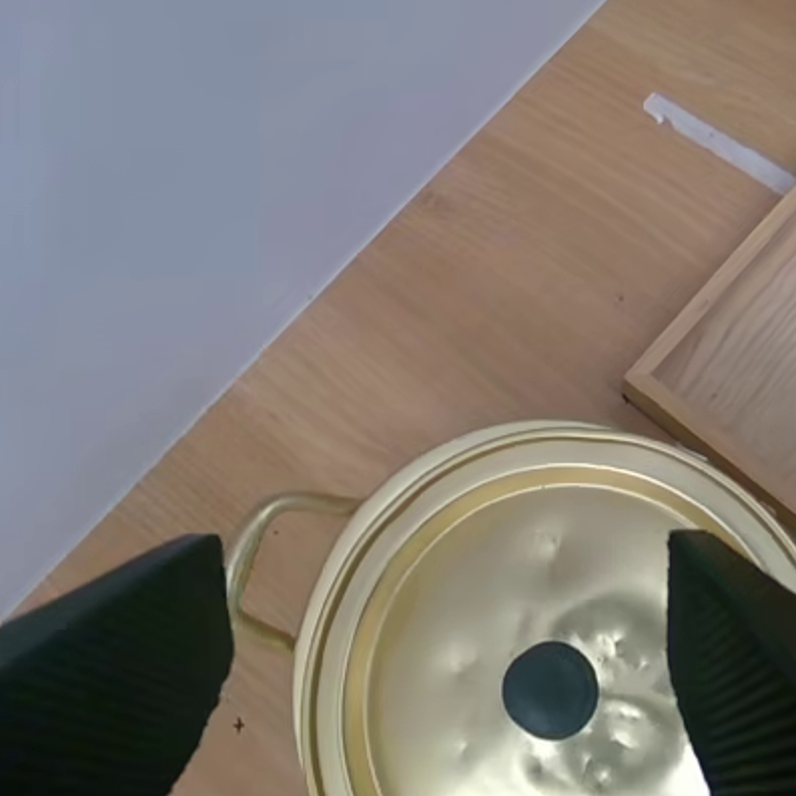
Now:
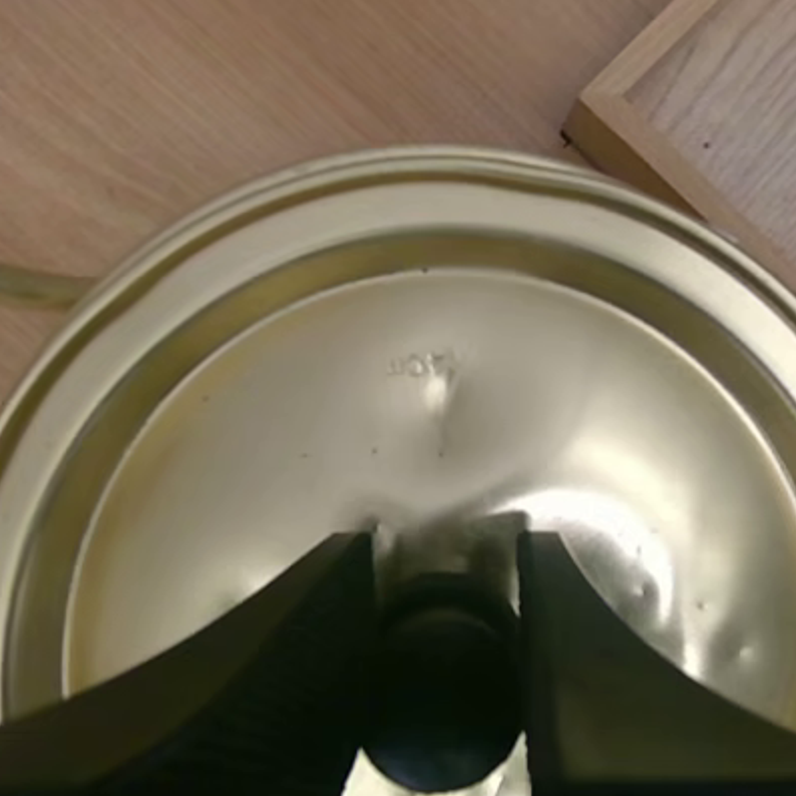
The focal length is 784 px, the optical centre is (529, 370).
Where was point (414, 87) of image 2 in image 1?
[531, 377]
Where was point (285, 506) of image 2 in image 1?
[456, 614]
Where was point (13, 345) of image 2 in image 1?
[308, 542]
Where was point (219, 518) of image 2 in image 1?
[423, 621]
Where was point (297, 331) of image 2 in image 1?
[461, 522]
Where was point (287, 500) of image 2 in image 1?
[457, 610]
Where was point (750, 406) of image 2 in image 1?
hidden
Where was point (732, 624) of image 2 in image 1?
hidden
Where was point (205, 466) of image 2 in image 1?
[416, 593]
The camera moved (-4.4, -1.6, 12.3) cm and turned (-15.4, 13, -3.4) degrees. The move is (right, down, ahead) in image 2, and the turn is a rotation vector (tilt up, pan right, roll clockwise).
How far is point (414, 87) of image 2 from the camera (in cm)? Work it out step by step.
In image 1: (531, 377)
Lens distortion: small
Without the rotation = (531, 377) rotated by (15.4, -13, 3.4) degrees = (352, 153)
Shift in y = 153 − 87 = 66 px
Pixels from centre = 153 − 370 = -217 px
Depth = (focal length × move down − pixels from centre × move ahead) ÷ shift = (784 × (-1.6) − (-217) × 12.3) ÷ 66 = (-1254.4 − (-2669.1)) ÷ 66 = 1414.7 ÷ 66 = 21.4 cm
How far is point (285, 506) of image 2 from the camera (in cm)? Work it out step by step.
In image 1: (456, 614)
Lens distortion: small
Without the rotation = (456, 614) rotated by (15.4, -13, 3.4) degrees = (268, 391)
Shift in y = 391 − 506 = -115 px
Pixels from centre = 391 − 370 = 21 px
Depth = (focal length × move down − pixels from centre × move ahead) ÷ shift = (784 × (-1.6) − 21 × 12.3) ÷ (-115) = (-1254.4 − 258.3) ÷ (-115) = -1512.7 ÷ (-115) = 13.2 cm
